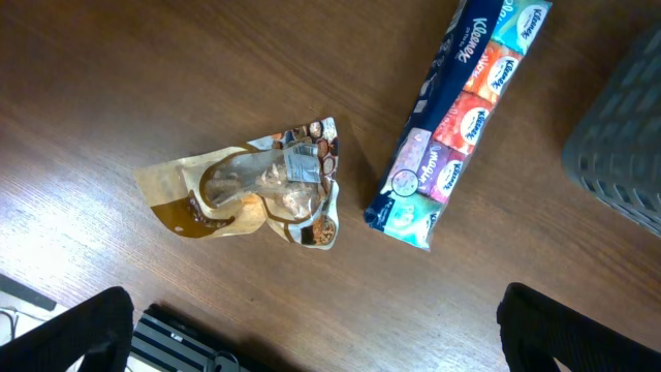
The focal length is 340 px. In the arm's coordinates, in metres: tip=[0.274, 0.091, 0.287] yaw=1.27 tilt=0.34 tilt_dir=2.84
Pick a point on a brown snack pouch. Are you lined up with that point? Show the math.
Brown snack pouch: pixel (260, 181)
Spot straight below the gripper: (331, 190)
Offset right in the picture ≈ -0.075 m
Offset up in the picture ≈ 0.008 m
Picture right, in the arm's axes = (cos(yaw), sin(yaw)) = (cos(1.27), sin(1.27)) = (0.296, 0.955)
Picture up, in the arm's axes = (-sin(yaw), cos(yaw)) = (-0.955, 0.296)
Move = offset right × picture right + offset up × picture up = -0.075 × (0.296, 0.955) + 0.008 × (-0.955, 0.296) = (-0.030, -0.069) m
New position = tip + move = (0.274, 0.091) + (-0.030, -0.069) = (0.244, 0.022) m
Distance to move = √((-0.030)² + (-0.069)²) = 0.075 m
Lined up (within 0.02 m)? 0.075 ≥ 0.02, so no
